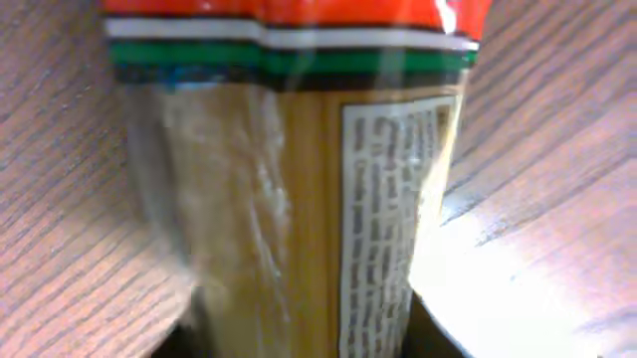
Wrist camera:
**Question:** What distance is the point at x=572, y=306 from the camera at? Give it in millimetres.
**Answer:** I'd say 112 millimetres.

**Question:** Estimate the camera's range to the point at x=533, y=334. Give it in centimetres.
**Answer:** I'd say 11.6 centimetres.

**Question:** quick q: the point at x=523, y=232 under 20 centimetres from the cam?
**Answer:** yes

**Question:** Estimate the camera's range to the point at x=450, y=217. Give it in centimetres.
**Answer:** About 9.8 centimetres from the camera.

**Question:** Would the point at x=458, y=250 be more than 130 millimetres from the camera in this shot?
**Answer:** no

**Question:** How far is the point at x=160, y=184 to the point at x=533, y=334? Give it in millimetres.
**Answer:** It's about 136 millimetres.

